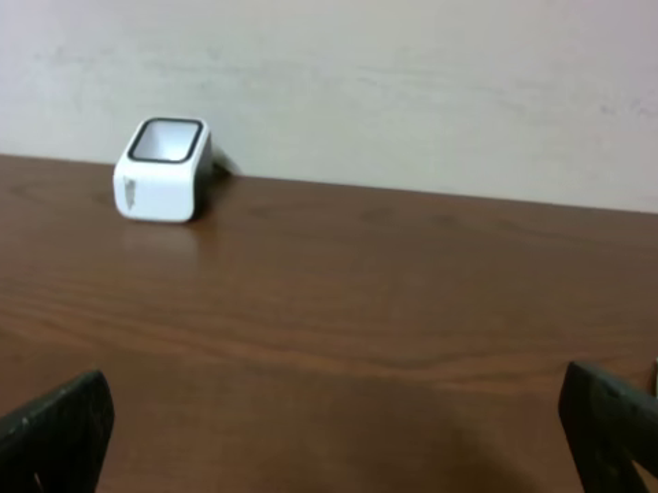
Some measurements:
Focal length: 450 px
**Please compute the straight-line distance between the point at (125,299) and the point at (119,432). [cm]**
Best guess: 13.8 centimetres.

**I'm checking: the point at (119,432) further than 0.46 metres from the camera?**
No.

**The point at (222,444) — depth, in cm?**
It's about 27.2 centimetres away.

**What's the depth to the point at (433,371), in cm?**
Depth: 33.3 centimetres.

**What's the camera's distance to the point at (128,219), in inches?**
That's 19.8 inches.

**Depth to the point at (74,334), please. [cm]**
Around 34.4 centimetres.

